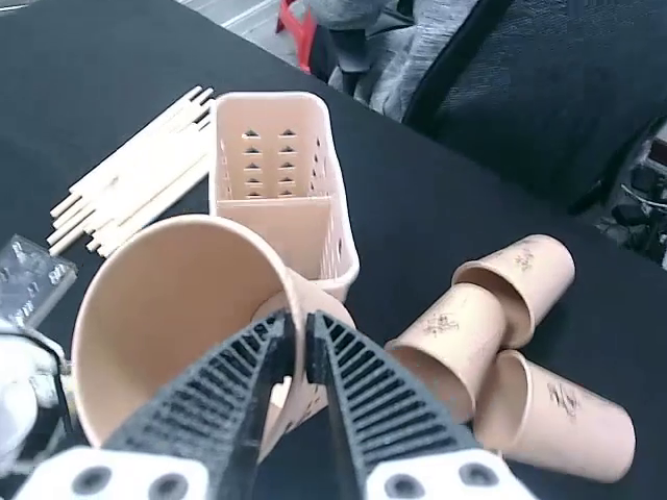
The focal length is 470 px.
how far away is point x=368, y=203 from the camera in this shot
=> 460 millimeters
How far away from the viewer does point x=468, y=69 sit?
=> 555 millimeters
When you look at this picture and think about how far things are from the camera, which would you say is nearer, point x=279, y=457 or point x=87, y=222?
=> point x=279, y=457
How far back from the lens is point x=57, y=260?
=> 412 millimeters
